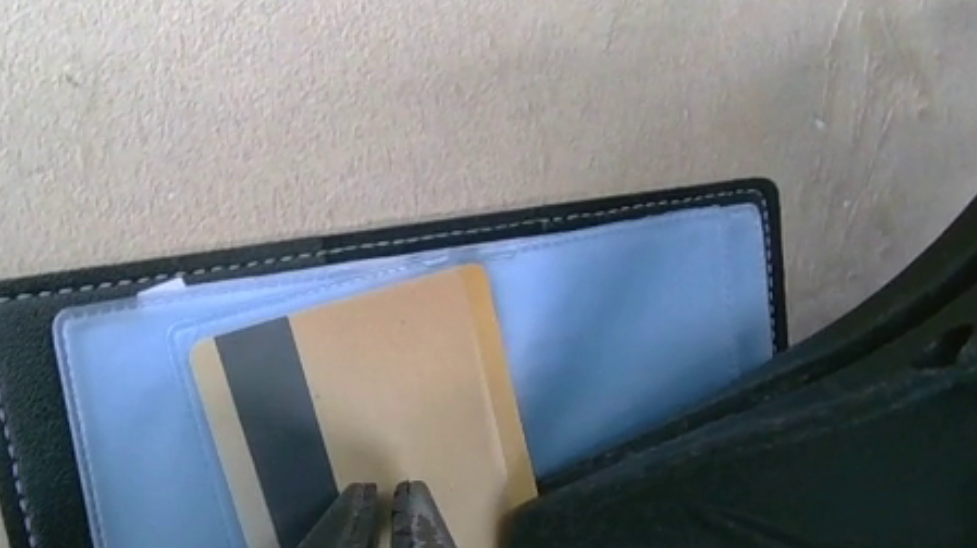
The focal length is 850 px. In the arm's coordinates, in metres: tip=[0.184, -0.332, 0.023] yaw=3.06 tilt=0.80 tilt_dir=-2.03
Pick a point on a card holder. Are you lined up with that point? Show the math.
Card holder: pixel (693, 329)
Where the gripper would land if it went straight down: (364, 486)
Gap right in the image ~ 0.071 m
Gap up in the image ~ 0.029 m
Image right, in the arm's axes = (cos(yaw), sin(yaw)) = (cos(3.06), sin(3.06)) = (-0.997, 0.082)
Image up, in the arm's axes = (-sin(yaw), cos(yaw)) = (-0.082, -0.997)
Move = gap right * image right + gap up * image up = 0.071 * (-0.997, 0.082) + 0.029 * (-0.082, -0.997) = (-0.073, -0.023) m
Goal = tip + move = (0.184, -0.332) + (-0.073, -0.023) = (0.111, -0.355) m
Distance to move = sqrt((-0.073)**2 + (-0.023)**2) = 0.077 m
Lined up (within 0.02 m)? 0.077 >= 0.02, so no
